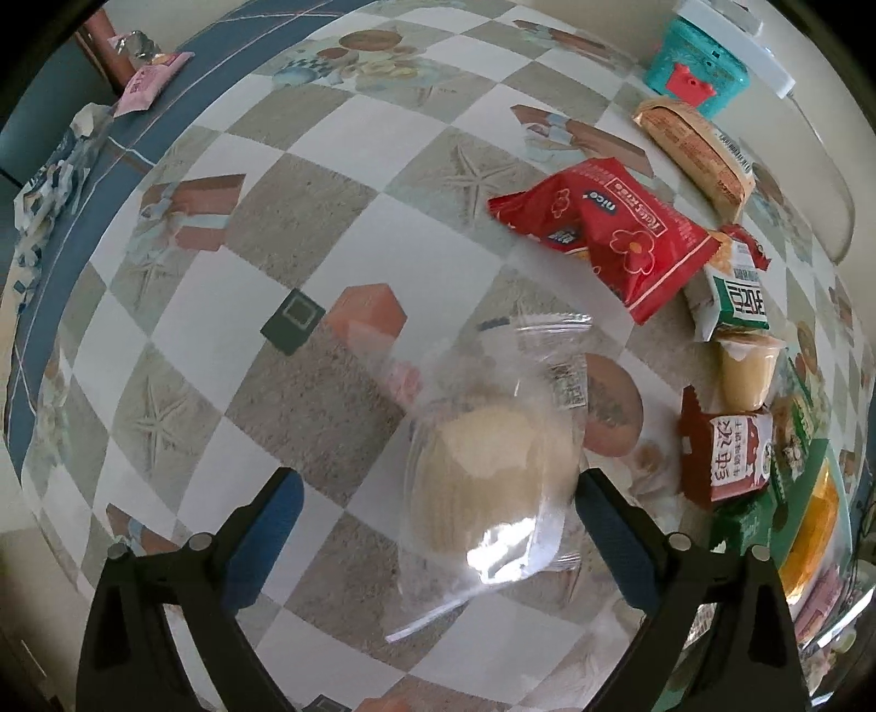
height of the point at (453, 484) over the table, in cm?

3.0

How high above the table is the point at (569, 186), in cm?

3.5

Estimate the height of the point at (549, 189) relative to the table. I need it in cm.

2.6

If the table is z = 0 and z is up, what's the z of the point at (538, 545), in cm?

2.4

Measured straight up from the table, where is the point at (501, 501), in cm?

3.1

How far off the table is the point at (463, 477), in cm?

3.1

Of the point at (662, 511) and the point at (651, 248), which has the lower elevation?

point at (662, 511)

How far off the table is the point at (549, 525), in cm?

2.5

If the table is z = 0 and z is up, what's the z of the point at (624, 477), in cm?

0.0

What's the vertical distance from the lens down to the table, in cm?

12.9

